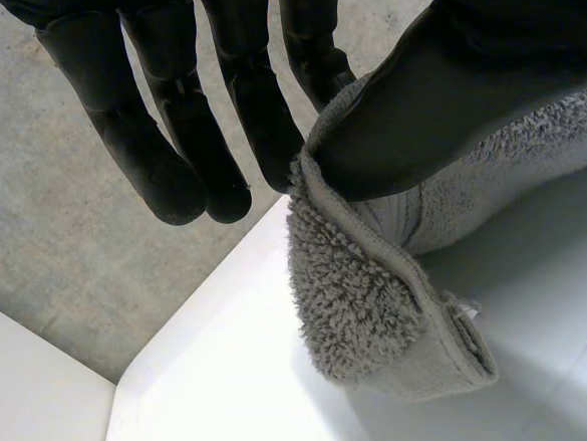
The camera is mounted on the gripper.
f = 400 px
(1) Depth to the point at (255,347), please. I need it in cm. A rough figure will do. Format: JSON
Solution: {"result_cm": 36}
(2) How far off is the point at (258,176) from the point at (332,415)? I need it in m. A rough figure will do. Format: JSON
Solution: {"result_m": 0.48}
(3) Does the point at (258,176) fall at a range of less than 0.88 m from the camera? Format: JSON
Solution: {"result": true}
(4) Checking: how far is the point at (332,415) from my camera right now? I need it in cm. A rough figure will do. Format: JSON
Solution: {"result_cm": 23}
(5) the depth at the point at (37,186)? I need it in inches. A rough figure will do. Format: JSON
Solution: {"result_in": 22}
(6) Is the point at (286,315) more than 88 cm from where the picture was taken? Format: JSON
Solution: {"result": false}
